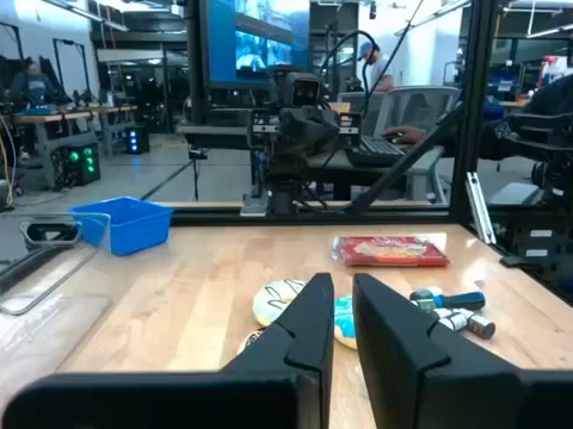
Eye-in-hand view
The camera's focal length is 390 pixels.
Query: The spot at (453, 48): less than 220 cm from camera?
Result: Nope
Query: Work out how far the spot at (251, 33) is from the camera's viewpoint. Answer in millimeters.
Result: Approximately 1197 mm.
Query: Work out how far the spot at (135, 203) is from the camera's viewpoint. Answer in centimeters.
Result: Depth: 72.4 cm.
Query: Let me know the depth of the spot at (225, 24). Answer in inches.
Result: Depth: 43.6 in.
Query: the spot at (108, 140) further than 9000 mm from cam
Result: Nope
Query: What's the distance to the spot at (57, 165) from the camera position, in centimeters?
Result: Its depth is about 425.2 cm.
